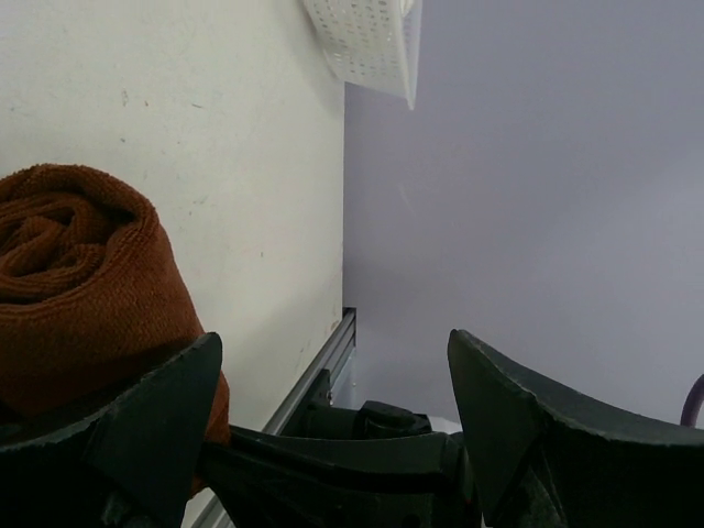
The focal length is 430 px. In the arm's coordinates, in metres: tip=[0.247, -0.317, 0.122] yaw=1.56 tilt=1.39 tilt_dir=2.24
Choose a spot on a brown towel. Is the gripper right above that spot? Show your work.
Brown towel: at (96, 307)
Spot straight below the gripper: (52, 314)
Gap right in the picture ≈ -0.050 m, after correcting for the viewing angle (in raw pixels, the point is right of the landing spot)
Gap up in the picture ≈ 0.021 m
Picture right, in the arm's axes = (cos(yaw), sin(yaw)) = (cos(1.56), sin(1.56)) = (0.011, 1.000)
Picture up, in the arm's axes = (-sin(yaw), cos(yaw)) = (-1.000, 0.011)
Move = gap right × picture right + gap up × picture up = -0.050 × (0.011, 1.000) + 0.021 × (-1.000, 0.011) = (-0.022, -0.050) m
New position = tip + move = (0.247, -0.317) + (-0.022, -0.050) = (0.225, -0.367) m
Length of the move = √((-0.022)² + (-0.050)²) = 0.055 m
Lined up (within 0.02 m)? 0.055 ≥ 0.02, so no
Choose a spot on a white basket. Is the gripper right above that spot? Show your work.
White basket: at (370, 37)
Spot straight below the gripper: (52, 314)
Gap right in the picture ≈ 0.317 m
Gap up in the picture ≈ 0.204 m
Picture right, in the arm's axes = (cos(yaw), sin(yaw)) = (cos(1.56), sin(1.56)) = (0.011, 1.000)
Picture up, in the arm's axes = (-sin(yaw), cos(yaw)) = (-1.000, 0.011)
Move = gap right × picture right + gap up × picture up = 0.317 × (0.011, 1.000) + 0.204 × (-1.000, 0.011) = (-0.201, 0.319) m
New position = tip + move = (0.247, -0.317) + (-0.201, 0.319) = (0.046, 0.002) m
Length of the move = √((-0.201)² + 0.319²) = 0.377 m
Lined up (within 0.02 m)? 0.377 ≥ 0.02, so no
